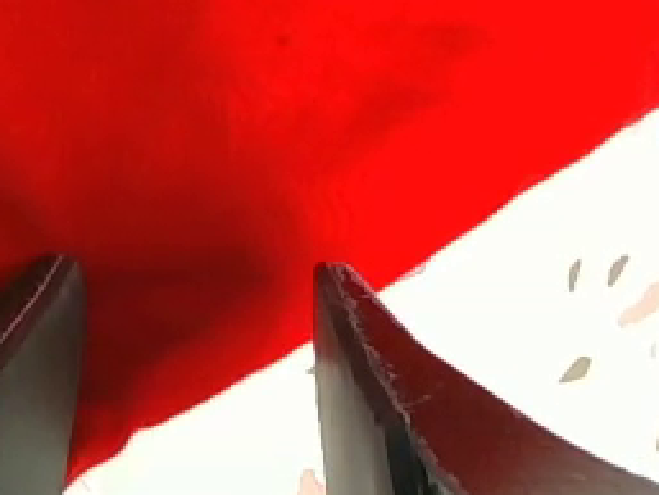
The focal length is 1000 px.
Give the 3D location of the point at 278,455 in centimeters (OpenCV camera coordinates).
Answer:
(-1.1, 4.1, 20.6)

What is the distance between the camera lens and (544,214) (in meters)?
0.26

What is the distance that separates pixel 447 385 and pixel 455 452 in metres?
0.02

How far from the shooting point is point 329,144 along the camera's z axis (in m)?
0.16

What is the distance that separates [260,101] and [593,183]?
14.6cm

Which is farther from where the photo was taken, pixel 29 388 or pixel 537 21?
pixel 537 21

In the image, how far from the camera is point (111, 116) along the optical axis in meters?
0.14

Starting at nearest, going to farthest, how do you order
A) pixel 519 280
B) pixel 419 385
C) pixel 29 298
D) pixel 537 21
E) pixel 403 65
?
pixel 419 385 → pixel 29 298 → pixel 403 65 → pixel 537 21 → pixel 519 280

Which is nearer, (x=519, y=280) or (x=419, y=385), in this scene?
(x=419, y=385)

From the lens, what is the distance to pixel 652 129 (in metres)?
0.29

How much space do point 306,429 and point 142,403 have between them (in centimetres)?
6.0

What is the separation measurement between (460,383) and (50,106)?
67 mm

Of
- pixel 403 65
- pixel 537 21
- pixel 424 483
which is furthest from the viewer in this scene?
pixel 537 21

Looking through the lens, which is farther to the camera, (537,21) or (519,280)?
(519,280)

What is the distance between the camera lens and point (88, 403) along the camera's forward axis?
151 mm

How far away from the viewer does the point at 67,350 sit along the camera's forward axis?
0.13 m

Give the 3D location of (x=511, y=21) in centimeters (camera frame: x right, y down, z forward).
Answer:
(3.4, -4.3, 19.0)

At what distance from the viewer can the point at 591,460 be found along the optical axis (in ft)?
0.28

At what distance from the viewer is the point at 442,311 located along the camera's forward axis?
0.24 m

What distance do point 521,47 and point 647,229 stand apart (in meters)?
0.13

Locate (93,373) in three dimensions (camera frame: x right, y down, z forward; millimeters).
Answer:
(-35, 18, 149)

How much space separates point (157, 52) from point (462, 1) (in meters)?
0.07

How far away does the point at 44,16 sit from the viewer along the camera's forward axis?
0.13m
